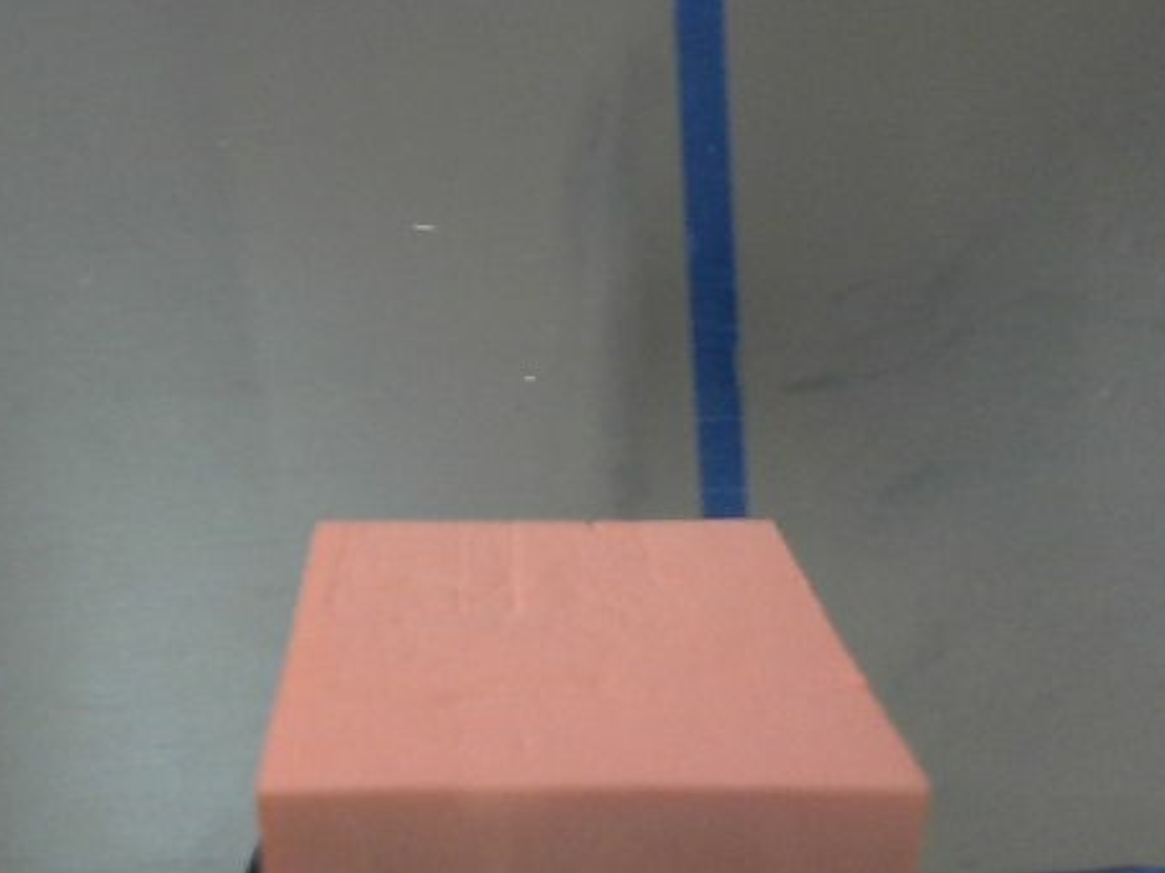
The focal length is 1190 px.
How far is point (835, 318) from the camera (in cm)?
24.8
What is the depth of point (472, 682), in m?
0.114
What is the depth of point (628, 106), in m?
0.242
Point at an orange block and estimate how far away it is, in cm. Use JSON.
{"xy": [592, 787], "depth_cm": 10.3}
